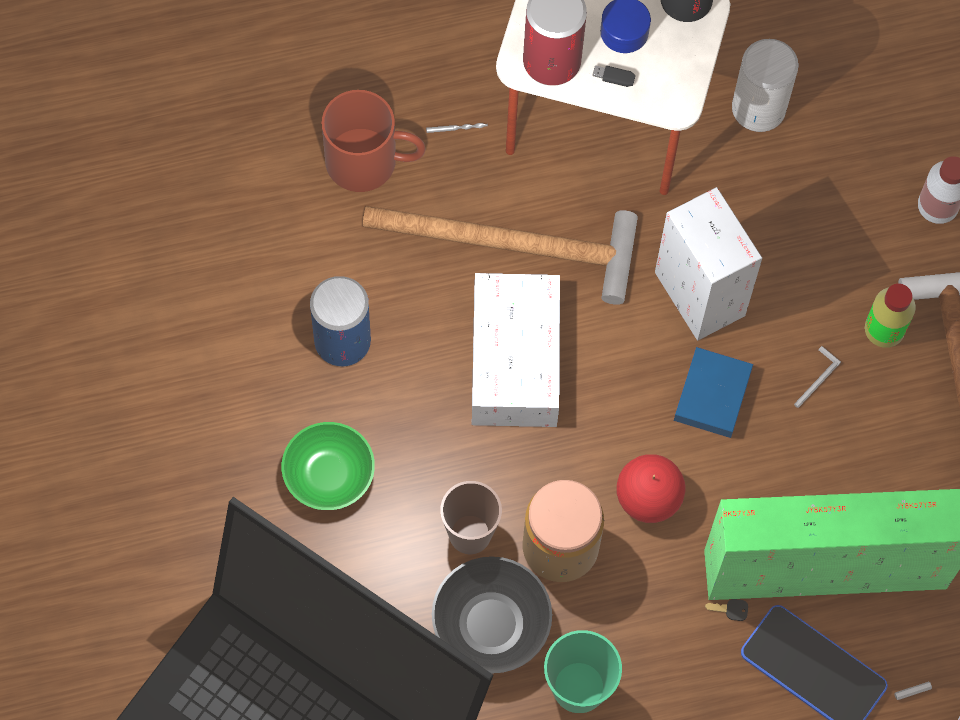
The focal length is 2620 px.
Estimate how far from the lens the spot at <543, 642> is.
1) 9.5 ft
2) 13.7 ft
1
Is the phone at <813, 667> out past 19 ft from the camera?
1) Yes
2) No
2
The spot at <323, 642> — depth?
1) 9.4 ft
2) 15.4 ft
1
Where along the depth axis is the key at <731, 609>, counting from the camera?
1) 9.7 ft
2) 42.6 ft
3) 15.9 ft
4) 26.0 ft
1
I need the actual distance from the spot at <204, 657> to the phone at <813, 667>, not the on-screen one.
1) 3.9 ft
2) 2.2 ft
2
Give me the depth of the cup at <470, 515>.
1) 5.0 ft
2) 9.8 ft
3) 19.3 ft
2
